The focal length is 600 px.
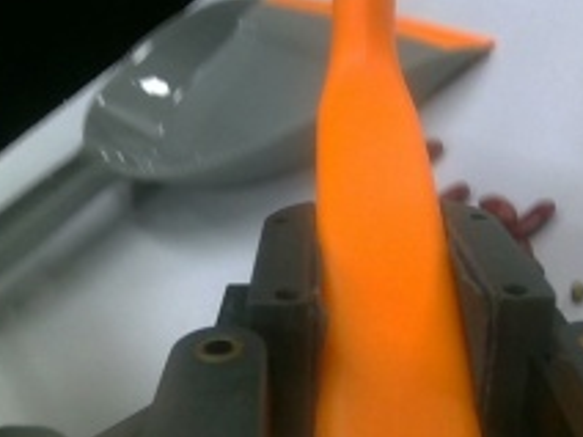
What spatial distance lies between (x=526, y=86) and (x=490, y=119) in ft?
0.063

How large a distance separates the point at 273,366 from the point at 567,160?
0.474 ft

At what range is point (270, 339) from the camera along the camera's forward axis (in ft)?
0.243

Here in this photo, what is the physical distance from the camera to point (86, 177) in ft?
0.828

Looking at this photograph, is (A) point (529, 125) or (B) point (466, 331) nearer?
(B) point (466, 331)

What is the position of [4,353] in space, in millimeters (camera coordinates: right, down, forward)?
(-122, 57, 258)

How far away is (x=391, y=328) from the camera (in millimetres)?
79

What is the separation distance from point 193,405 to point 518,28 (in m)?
0.226

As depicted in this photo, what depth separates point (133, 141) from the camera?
287mm

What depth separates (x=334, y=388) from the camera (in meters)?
0.076

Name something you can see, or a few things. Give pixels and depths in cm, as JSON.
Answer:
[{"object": "brush handle", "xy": [378, 229], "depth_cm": 8.7}]

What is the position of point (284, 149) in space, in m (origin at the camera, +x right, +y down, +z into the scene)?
(-0.002, -0.026, 0.222)

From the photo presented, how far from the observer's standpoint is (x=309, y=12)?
321mm

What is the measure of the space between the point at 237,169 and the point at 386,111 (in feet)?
0.437

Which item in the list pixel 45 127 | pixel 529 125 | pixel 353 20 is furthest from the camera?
pixel 45 127

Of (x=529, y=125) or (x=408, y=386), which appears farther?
(x=529, y=125)

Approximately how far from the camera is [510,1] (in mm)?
253

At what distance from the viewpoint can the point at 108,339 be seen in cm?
23.1
